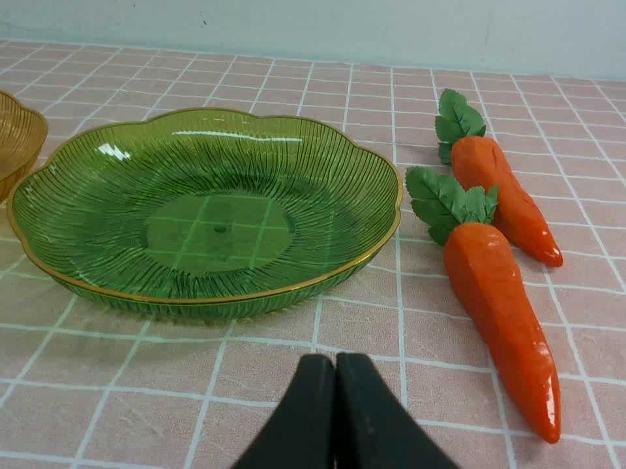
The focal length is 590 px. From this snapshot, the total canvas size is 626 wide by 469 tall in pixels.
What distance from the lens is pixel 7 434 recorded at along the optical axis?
0.892ft

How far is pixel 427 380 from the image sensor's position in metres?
0.309

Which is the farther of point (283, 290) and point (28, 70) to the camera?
point (28, 70)

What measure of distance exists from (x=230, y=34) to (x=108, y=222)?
417mm

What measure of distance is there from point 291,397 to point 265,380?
21.5cm

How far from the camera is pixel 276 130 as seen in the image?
0.473 metres

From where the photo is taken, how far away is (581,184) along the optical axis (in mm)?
498

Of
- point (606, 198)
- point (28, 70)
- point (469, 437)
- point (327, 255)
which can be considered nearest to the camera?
point (469, 437)

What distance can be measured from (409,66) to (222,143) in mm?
359

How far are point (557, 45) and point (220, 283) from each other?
0.559 metres

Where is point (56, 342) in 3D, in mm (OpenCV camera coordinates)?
(-139, 59, 321)

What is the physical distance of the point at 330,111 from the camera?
24.21 inches

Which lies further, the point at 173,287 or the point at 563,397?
the point at 173,287

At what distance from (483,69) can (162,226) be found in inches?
19.54

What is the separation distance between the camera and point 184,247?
1.315ft

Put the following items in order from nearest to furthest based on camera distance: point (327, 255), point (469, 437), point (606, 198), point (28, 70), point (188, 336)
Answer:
point (469, 437)
point (188, 336)
point (327, 255)
point (606, 198)
point (28, 70)

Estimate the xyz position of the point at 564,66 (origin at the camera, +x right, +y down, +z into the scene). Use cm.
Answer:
(30.8, -20.6, 73.1)

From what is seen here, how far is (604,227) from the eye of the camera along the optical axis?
44.2 centimetres

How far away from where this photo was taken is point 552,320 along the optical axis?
353 mm

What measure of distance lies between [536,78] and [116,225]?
543 millimetres

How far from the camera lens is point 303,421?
8.8 centimetres

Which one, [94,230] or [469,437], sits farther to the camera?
[94,230]

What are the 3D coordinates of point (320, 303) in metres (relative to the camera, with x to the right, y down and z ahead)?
(0.005, 0.042, 0.358)
